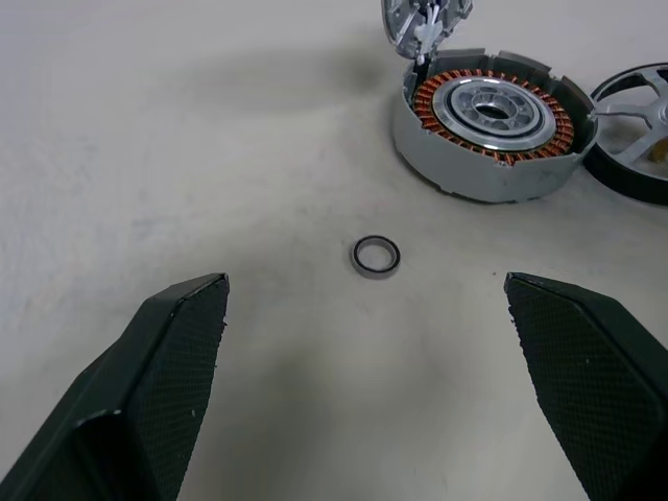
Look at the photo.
Prompt: Report the depth value at the spot at pixel <241, 257>. Round it. Write numbers in words.
Response: Seven inches

Prompt: Between the spot at pixel <339, 157> and the spot at pixel <77, 240>, which is nearer the lens?
Response: The spot at pixel <77, 240>

Prompt: I need to know which of the spot at pixel <69, 230> and the spot at pixel <438, 430> is farther from the camera.
Response: The spot at pixel <69, 230>

Prompt: What's the range from the camera to the spot at pixel <92, 162>? Round it. Write numbers in words.
Response: Eight inches

Prompt: depth from camera for the spot at pixel <461, 276>
Round it. Write numbers in words.
Response: Six inches

Prompt: The spot at pixel <92, 162> and the spot at pixel <438, 430>: distance? Round it. Write numbers in words.
Response: Seven inches

